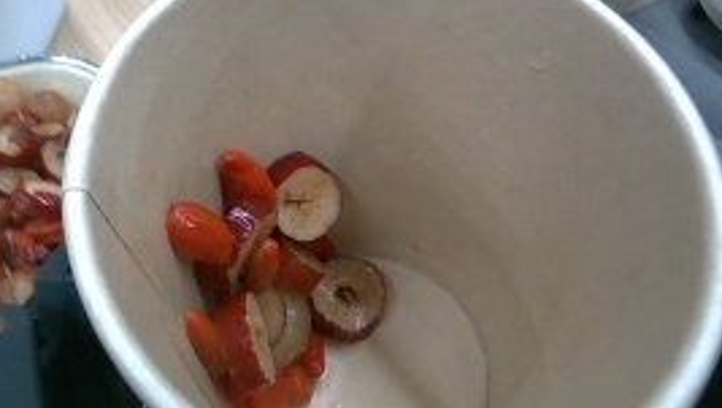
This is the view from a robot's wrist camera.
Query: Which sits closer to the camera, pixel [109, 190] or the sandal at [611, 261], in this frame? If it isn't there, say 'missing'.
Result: missing
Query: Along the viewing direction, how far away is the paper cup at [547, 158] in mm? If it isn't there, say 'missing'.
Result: 105
